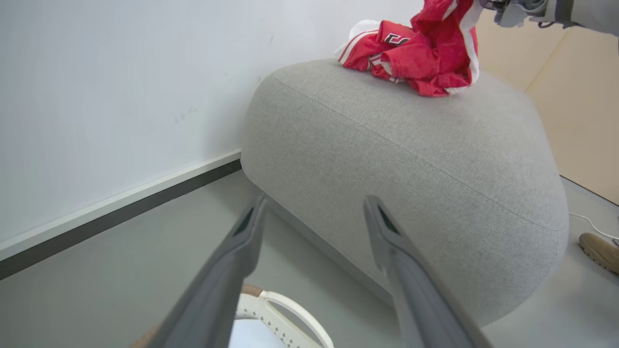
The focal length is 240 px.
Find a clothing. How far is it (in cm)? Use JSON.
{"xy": [422, 54], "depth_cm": 37.8}
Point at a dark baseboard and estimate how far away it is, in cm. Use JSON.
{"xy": [46, 247], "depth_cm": 39.4}
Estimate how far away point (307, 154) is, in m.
0.389
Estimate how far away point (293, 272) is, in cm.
50.2
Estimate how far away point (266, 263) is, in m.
0.502
